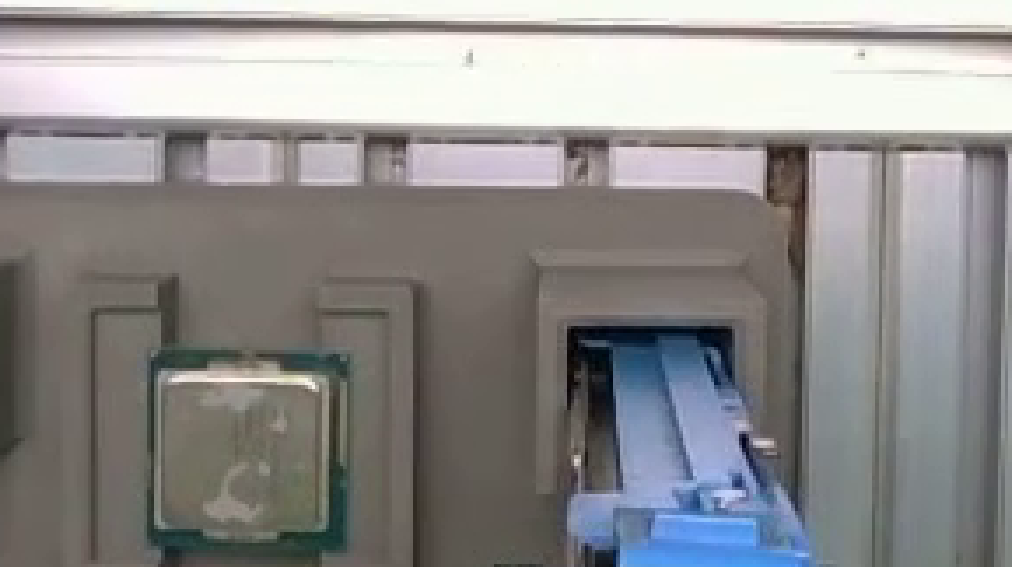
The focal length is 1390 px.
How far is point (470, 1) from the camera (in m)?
0.273
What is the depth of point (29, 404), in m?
0.262
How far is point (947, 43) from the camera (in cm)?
27.7
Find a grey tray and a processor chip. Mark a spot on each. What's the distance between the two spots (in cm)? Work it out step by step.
Grey tray: at (435, 236), depth ≈ 26.6 cm
Processor chip: at (246, 453), depth ≈ 25.4 cm
Difference across the image ≈ 5.1 cm
Depth difference = 26.6 - 25.4 = 1.2 cm
Distance = √(difference across the image² + depth difference²) = √(5.1² + 1.2²) = 5.2 cm
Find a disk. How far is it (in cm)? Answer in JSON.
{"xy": [677, 453], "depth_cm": 17.7}
